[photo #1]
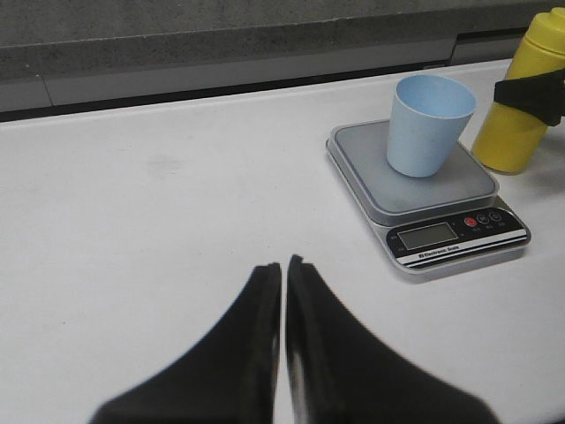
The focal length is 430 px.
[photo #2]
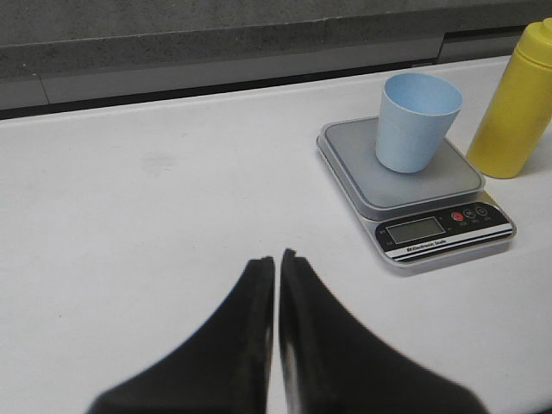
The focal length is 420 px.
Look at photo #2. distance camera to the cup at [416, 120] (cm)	38.7
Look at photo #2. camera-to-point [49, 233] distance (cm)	41.7
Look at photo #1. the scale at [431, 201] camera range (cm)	42.6
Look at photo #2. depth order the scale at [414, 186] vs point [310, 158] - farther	point [310, 158]
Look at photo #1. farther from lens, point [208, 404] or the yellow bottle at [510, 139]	yellow bottle at [510, 139]
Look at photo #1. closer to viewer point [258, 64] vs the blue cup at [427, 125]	blue cup at [427, 125]
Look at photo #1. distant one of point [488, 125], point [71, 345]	point [488, 125]
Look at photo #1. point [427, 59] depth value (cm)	69.2
